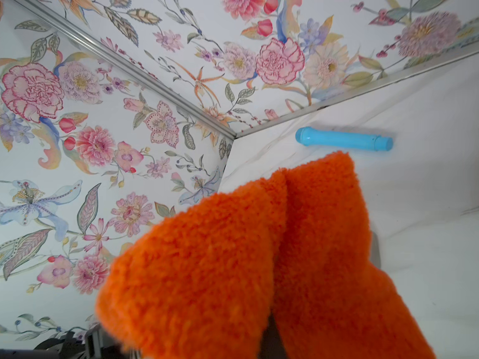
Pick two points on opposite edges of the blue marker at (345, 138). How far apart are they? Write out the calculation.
Real span ~ 22.2 cm
Edges: (295, 135), (393, 142)
Apparent span = sqrt((393 - 295)**2 + (142 - 135)**2) = 98 px
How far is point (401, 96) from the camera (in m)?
0.432
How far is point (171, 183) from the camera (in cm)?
88.6
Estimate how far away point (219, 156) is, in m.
1.018
